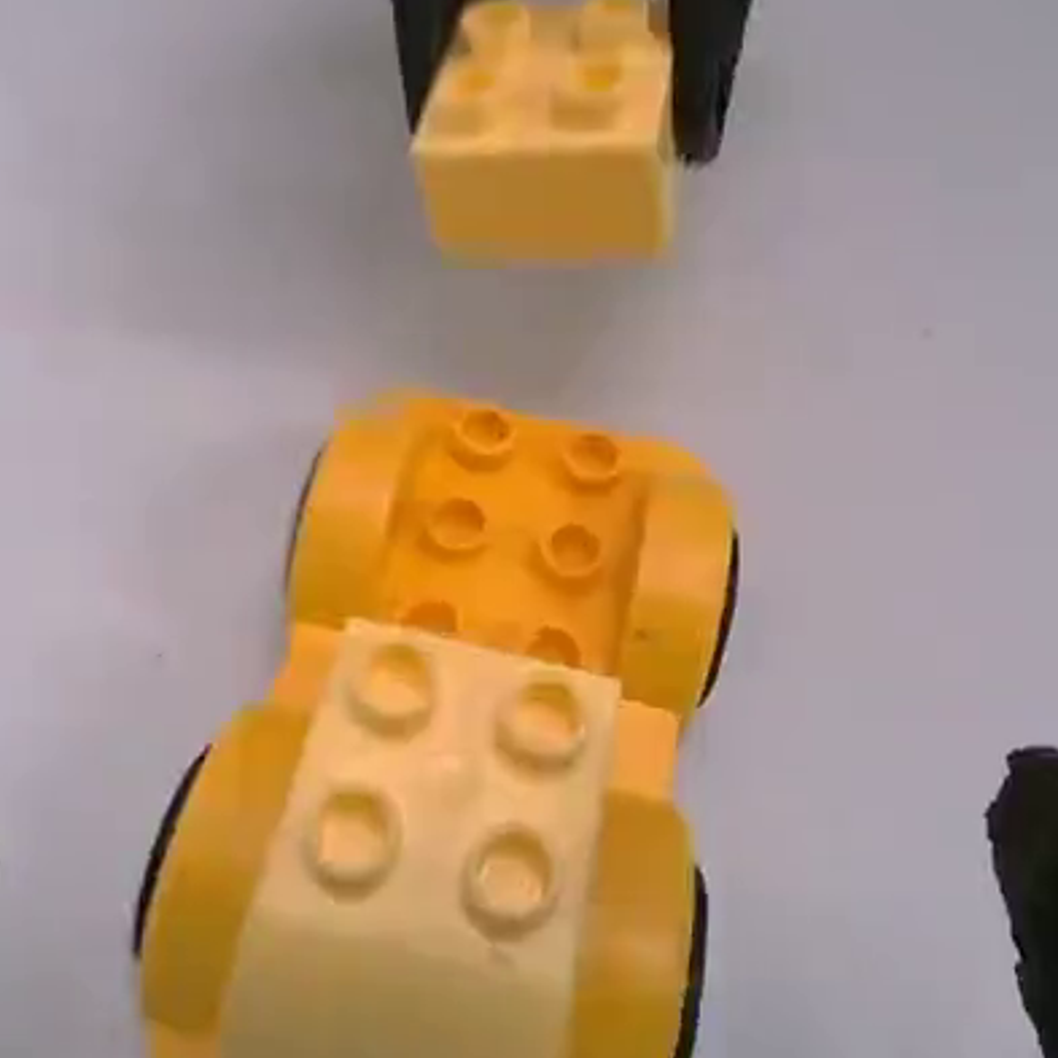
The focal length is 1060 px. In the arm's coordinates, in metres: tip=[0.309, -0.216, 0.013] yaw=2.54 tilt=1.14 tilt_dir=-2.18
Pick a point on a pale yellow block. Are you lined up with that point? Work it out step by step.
Pale yellow block: pixel (413, 932)
Where the gripper would land if lowered straight down: (490, 853)
Gap right in the picture ≈ -0.008 m
Gap up in the picture ≈ -0.008 m
Picture right, in the arm's axes = (cos(yaw), sin(yaw)) = (cos(2.54), sin(2.54)) = (-0.824, 0.566)
Picture up, in the arm's axes = (-sin(yaw), cos(yaw)) = (-0.566, -0.824)
Move = gap right × picture right + gap up × picture up = -0.008 × (-0.824, 0.566) + (-0.008) × (-0.566, -0.824) = (0.011, 0.002) m
New position = tip + move = (0.309, -0.216) + (0.011, 0.002) = (0.320, -0.214) m
Distance to move = √(0.011² + 0.002²) = 0.011 m
Lined up (within 0.02 m)? 0.011 < 0.02, so yes
